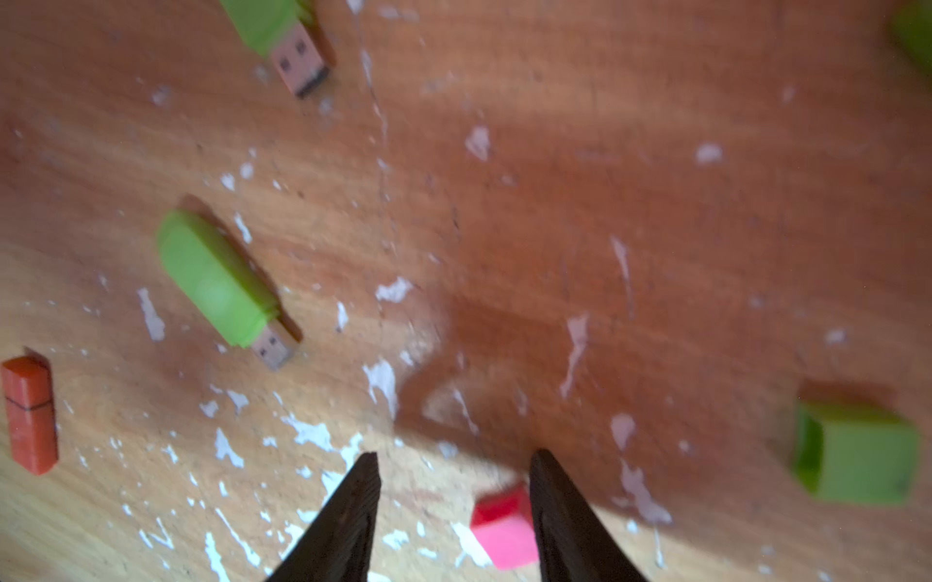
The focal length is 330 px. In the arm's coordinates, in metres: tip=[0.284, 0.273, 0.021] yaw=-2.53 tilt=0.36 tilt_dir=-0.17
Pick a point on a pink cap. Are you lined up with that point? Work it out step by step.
Pink cap: at (503, 527)
Spot straight below the gripper: (464, 451)
Offset right in the picture: about 0.013 m
Offset up in the picture: about -0.019 m
Picture right, in the arm's axes = (cos(yaw), sin(yaw)) = (cos(-2.53), sin(-2.53)) = (-0.819, -0.574)
Picture up, in the arm's axes = (-sin(yaw), cos(yaw)) = (0.574, -0.819)
Move = offset right * picture right + offset up * picture up = 0.013 * (-0.819, -0.574) + (-0.019) * (0.574, -0.819) = (-0.022, 0.008) m
New position = tip + move = (0.284, 0.273) + (-0.022, 0.008) = (0.262, 0.281) m
Length of the move = sqrt((-0.022)^2 + 0.008^2) = 0.023 m
Lined up (within 0.02 m)? 0.023 >= 0.02, so no
